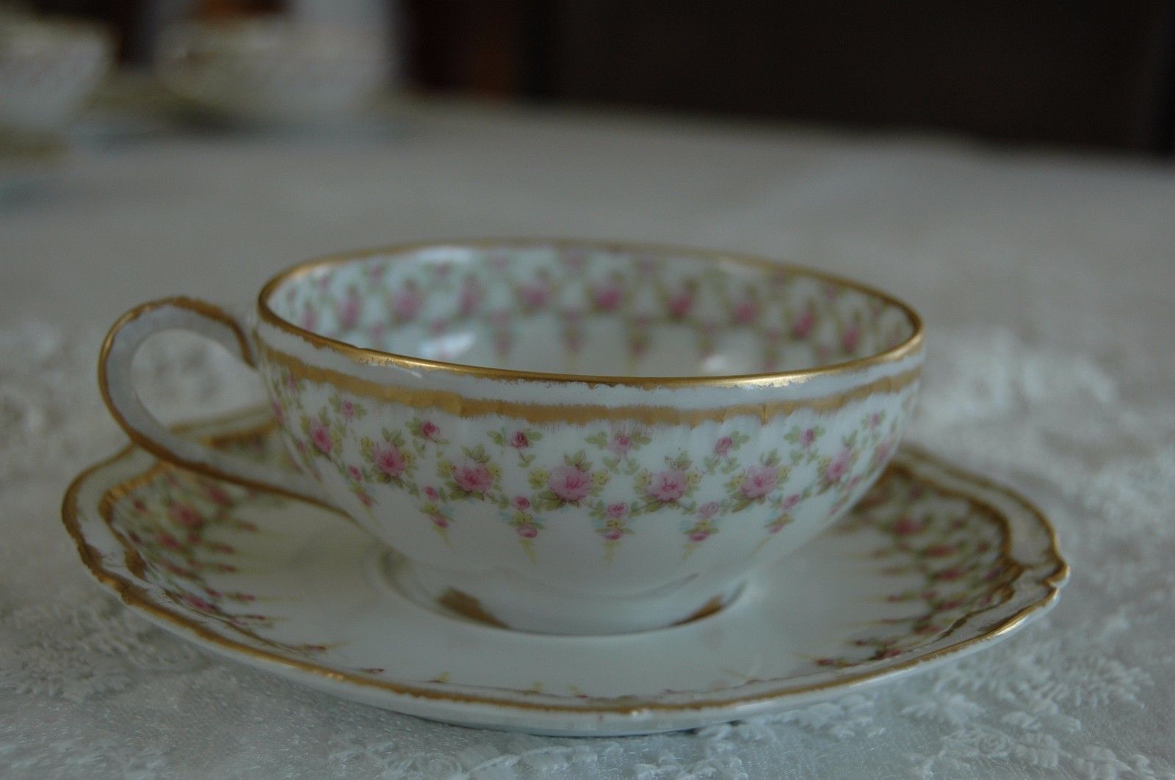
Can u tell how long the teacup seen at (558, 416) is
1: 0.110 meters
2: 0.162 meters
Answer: 1
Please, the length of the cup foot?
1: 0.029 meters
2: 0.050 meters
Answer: 2
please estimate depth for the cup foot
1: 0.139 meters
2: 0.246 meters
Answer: 2
